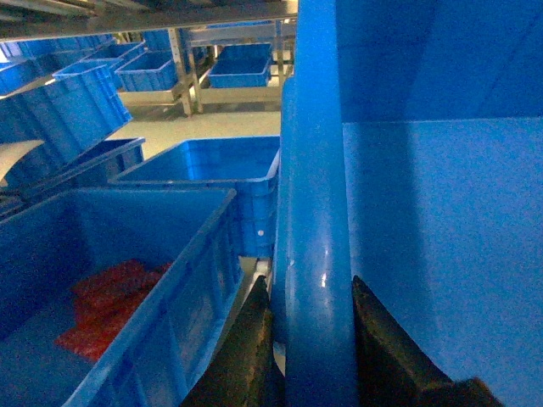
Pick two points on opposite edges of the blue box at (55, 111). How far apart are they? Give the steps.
Actual size ~ 16.9 cm
Opposite edges: (47, 84), (72, 161)
Size in pixels = sqrt((72 - 47)**2 + (161 - 84)**2) = 81 px
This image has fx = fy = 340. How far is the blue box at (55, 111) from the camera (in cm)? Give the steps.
Depth = focal length * actual size / size in pixels = 340 * 16.9 / 81 = 70.9 cm
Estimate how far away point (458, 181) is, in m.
0.261
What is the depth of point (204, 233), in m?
0.428
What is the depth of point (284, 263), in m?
0.086
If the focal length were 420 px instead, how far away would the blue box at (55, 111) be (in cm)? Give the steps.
Depth = focal length * actual size / size in pixels = 420 * 16.9 / 81 = 87.6 cm
